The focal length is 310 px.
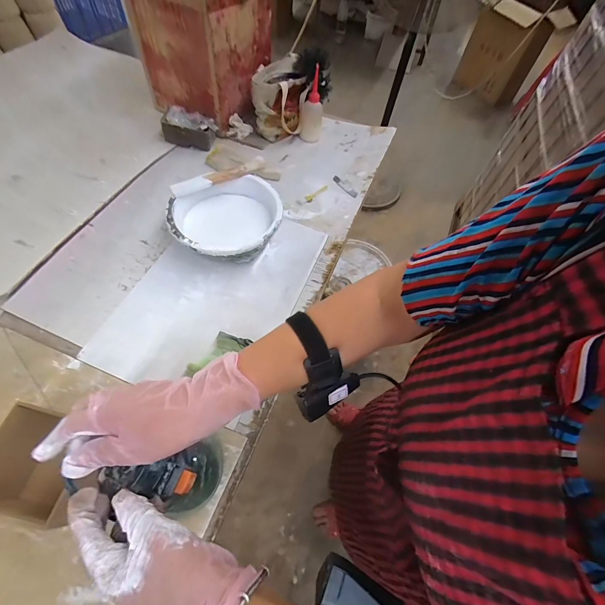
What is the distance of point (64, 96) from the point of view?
34.91 inches

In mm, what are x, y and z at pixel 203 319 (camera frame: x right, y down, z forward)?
(-185, 33, 583)

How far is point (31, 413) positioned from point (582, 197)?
573 mm

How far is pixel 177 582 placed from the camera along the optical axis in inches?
8.91

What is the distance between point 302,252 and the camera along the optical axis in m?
0.676

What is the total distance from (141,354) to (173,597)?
15.26 inches

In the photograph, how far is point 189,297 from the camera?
0.605m

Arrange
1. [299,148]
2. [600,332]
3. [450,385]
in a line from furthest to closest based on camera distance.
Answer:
[299,148] → [450,385] → [600,332]

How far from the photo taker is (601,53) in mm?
871

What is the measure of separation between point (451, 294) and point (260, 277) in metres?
0.436

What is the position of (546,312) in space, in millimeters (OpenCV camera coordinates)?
(144, 6, 184)

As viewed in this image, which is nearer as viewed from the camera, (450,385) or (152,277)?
(450,385)

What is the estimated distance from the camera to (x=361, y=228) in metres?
1.641

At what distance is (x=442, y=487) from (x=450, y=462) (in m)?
0.020

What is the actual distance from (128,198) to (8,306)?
0.322 metres

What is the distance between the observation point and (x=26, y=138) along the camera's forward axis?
79.5 centimetres

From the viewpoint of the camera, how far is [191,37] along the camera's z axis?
0.705m

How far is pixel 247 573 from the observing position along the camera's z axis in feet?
0.822

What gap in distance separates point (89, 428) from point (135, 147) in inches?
31.51

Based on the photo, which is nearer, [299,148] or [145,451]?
[145,451]

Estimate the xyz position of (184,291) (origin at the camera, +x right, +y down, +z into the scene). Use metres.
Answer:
(-0.232, -0.022, 0.610)

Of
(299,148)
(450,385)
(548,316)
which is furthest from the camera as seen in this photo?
(299,148)
